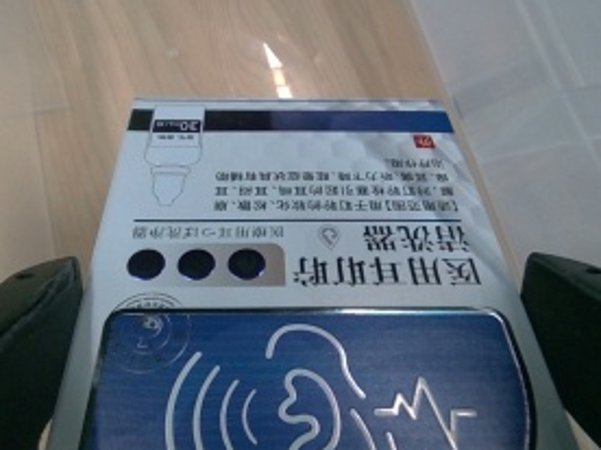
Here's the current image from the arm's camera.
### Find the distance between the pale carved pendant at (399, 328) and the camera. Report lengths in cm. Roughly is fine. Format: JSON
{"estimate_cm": null}

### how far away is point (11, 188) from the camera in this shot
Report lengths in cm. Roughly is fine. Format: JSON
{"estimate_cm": 19}

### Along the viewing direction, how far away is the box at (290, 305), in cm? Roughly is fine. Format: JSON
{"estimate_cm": 8}

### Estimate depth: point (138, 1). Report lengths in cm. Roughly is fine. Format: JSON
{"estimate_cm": 23}

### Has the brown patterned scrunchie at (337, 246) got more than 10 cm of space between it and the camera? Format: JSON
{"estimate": null}

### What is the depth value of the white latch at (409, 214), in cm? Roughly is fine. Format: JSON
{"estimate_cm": null}

